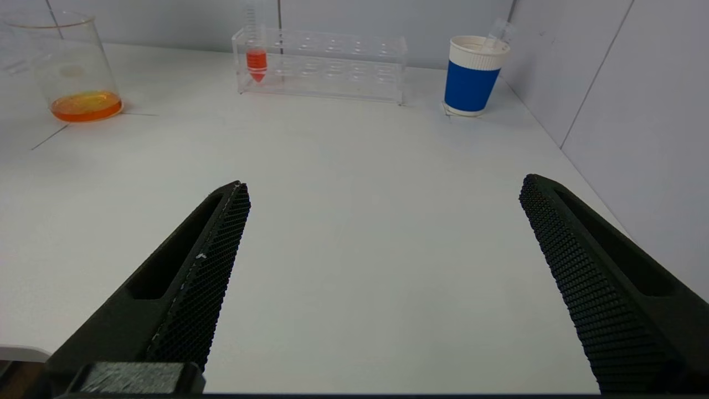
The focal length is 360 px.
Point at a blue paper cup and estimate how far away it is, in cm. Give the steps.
Location: (473, 64)
Edge pixels: (472, 116), (480, 36)
Size in pixels = √((480 - 472)² + (116 - 36)²) = 80 px
Actual size ≈ 11.0 cm
Distance from the camera = focal length × actual size / size in pixels = 360 × 11.0 / 80 = 49.5 cm
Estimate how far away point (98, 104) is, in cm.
42.2
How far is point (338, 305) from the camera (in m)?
0.251
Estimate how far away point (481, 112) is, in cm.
51.5
